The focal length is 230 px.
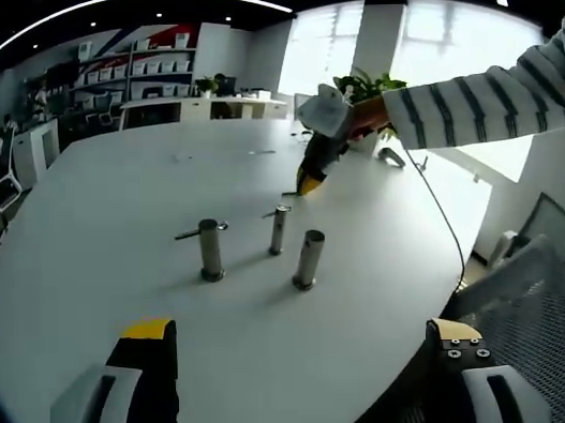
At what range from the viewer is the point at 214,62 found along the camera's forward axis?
4.294 m

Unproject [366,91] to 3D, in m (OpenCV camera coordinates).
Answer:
(0.329, -0.493, 0.782)

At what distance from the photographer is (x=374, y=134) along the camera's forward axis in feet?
2.694

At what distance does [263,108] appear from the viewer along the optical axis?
308.0 cm

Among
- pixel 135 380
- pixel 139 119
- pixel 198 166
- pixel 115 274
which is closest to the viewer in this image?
pixel 135 380

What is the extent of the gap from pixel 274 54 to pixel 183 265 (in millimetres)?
4900

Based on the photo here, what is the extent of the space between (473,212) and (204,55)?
5595 millimetres

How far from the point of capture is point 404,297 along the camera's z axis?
234 millimetres

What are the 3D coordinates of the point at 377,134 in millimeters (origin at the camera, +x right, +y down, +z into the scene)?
(379, -317, 820)

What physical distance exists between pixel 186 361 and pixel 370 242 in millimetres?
293

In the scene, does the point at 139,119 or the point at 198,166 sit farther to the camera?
the point at 139,119

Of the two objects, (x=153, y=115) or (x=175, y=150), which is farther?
(x=153, y=115)

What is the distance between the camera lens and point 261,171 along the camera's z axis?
1.653ft

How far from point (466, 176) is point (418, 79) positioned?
1451 millimetres

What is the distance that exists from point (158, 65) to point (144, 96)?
2.464 feet

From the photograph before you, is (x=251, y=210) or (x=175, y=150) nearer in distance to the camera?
(x=251, y=210)

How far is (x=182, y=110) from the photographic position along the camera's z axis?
246.9 cm

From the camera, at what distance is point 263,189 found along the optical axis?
0.431m

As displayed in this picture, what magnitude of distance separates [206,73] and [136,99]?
1.688 metres

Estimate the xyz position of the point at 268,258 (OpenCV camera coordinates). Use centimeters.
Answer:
(-1.7, 5.6, 26.7)

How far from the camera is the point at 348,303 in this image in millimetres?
222

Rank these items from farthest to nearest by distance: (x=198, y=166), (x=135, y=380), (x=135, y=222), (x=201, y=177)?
(x=198, y=166)
(x=201, y=177)
(x=135, y=222)
(x=135, y=380)

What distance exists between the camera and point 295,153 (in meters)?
0.678
